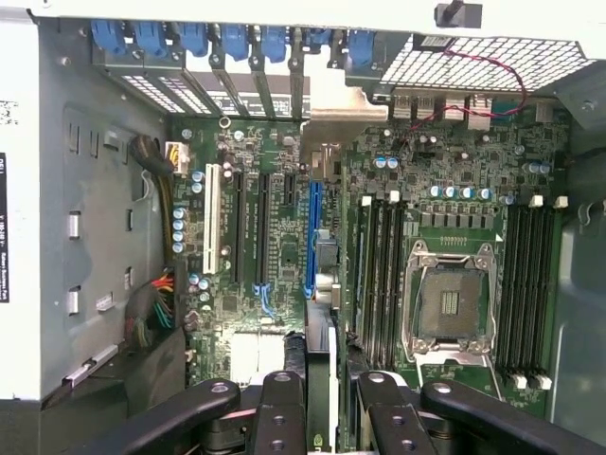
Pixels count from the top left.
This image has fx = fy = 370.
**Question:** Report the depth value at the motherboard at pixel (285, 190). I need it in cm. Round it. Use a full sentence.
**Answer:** Measured from the camera, the motherboard at pixel (285, 190) is 30 cm away.

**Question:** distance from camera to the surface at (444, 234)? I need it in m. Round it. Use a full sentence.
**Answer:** The surface at (444, 234) lies at roughly 0.31 m from the camera.

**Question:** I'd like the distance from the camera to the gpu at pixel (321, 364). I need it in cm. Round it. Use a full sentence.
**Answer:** In this image, the depth of the gpu at pixel (321, 364) is roughly 13 cm.

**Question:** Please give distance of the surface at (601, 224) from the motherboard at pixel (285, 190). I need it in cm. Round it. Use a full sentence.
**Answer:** Taking depth into account, the surface at (601, 224) and the motherboard at pixel (285, 190) are 24 cm apart.

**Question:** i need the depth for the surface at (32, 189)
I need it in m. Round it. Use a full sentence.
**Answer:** The camera sees the surface at (32, 189) at a depth of 0.16 m.

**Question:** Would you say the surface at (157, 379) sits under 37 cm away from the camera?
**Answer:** Yes.

